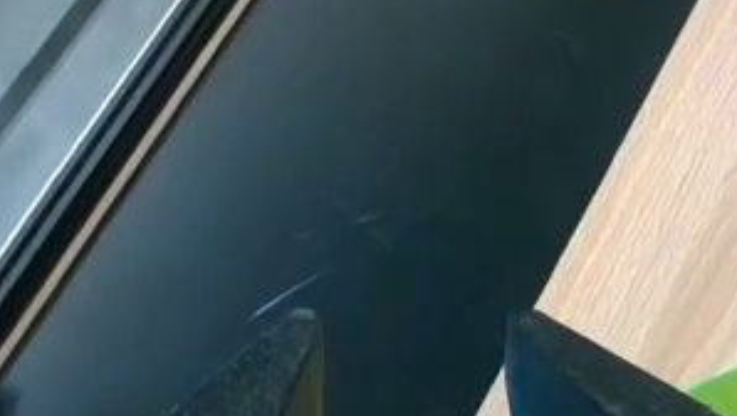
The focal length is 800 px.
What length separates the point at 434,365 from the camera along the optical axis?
35.3 cm

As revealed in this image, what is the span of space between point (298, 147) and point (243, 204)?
1.62 inches

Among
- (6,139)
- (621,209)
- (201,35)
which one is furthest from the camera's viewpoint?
(6,139)

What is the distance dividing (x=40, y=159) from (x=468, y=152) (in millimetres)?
1409

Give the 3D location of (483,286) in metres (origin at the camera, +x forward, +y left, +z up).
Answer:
(0.361, -0.051, -0.035)

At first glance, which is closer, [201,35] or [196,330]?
[196,330]

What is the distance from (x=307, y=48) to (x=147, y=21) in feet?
4.358

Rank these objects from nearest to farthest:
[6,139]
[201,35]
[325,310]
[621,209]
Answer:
[621,209] → [325,310] → [201,35] → [6,139]

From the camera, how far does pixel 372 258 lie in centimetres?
38.1

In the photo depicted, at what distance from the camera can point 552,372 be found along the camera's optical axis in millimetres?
87

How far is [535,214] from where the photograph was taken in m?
0.367

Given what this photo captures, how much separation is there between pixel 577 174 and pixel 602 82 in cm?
4.9

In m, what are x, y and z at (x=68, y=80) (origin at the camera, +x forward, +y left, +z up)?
(1.662, 0.633, 0.268)

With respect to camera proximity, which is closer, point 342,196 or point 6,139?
point 342,196

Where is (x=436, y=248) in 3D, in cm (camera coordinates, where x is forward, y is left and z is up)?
(37.4, -3.1, -1.9)

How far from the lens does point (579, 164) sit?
1.215 ft

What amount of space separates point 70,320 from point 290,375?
1.214 ft

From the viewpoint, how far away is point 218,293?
0.399 metres

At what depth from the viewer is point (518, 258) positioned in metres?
0.361

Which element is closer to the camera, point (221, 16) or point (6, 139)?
point (221, 16)

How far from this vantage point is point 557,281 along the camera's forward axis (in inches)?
12.30

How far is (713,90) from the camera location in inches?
12.75

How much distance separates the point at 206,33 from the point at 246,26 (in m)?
0.024
